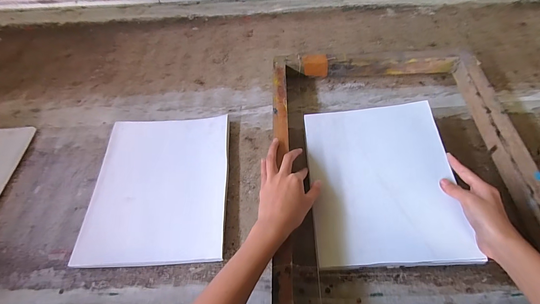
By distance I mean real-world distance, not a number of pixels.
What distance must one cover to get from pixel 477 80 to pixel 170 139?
58.5cm

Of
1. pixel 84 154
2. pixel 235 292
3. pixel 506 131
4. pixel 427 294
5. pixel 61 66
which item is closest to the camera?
pixel 235 292

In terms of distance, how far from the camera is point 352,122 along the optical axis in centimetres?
50.0

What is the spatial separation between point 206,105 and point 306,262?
0.372m

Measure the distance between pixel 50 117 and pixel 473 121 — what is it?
85.5 centimetres

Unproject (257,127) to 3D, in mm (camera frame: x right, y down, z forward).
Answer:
(-26, -49, 557)

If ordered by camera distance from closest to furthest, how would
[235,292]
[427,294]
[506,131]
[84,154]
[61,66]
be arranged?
1. [235,292]
2. [427,294]
3. [506,131]
4. [84,154]
5. [61,66]

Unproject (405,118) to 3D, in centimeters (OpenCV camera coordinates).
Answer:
(23.4, -5.8, 48.3)

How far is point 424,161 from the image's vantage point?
0.440 metres

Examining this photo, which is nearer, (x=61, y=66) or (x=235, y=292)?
(x=235, y=292)

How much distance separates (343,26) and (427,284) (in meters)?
0.593

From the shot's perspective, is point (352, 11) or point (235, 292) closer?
point (235, 292)

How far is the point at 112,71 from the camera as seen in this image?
0.680 meters

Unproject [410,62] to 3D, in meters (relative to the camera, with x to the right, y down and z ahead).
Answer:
(0.284, -0.181, 0.566)

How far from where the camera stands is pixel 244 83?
24.62 inches

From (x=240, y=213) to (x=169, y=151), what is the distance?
0.177m

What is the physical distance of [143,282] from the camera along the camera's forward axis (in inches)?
16.41

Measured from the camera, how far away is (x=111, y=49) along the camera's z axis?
0.715 metres

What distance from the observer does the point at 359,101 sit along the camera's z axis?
579 mm

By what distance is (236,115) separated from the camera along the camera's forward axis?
0.575 m

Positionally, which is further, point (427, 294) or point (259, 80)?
point (259, 80)

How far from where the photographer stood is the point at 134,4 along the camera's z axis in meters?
0.808

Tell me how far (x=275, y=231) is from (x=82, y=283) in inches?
12.34
